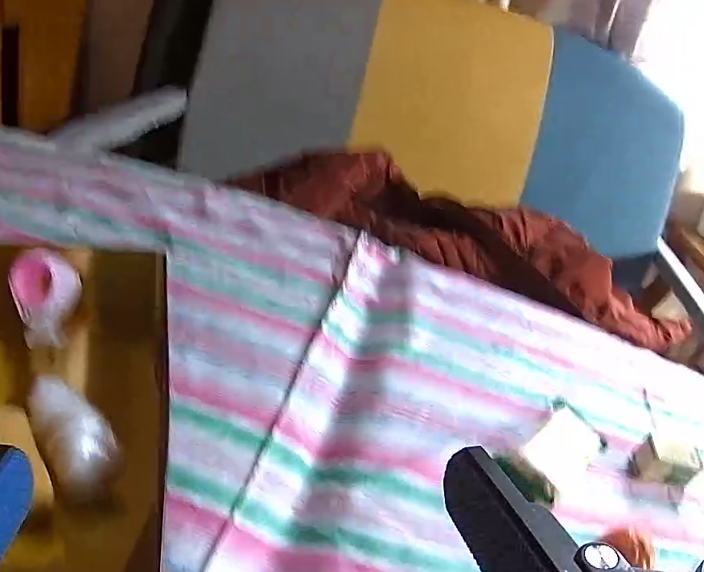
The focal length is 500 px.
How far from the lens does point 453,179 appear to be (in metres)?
1.014

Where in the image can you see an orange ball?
[627,545]

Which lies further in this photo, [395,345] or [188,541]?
[395,345]

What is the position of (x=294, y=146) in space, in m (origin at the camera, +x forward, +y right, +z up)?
(1.039, -0.116, 0.300)

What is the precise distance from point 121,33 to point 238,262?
121.2 cm

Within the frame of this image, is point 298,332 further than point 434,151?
No

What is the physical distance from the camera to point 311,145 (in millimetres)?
1034

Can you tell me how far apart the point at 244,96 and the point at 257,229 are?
641 mm

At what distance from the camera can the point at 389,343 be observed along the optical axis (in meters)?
0.406

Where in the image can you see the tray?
[152,384]

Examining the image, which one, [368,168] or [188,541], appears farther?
[368,168]

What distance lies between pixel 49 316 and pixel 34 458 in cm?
11.8

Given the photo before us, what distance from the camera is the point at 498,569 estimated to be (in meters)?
0.087

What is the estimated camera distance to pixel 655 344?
0.630 metres

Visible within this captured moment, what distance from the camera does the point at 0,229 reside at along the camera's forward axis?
15.68 inches

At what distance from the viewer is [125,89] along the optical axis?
1.302 metres

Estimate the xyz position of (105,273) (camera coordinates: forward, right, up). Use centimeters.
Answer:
(33.4, -18.0, 1.0)

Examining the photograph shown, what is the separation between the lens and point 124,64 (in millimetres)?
1269

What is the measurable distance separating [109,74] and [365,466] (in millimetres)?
1450
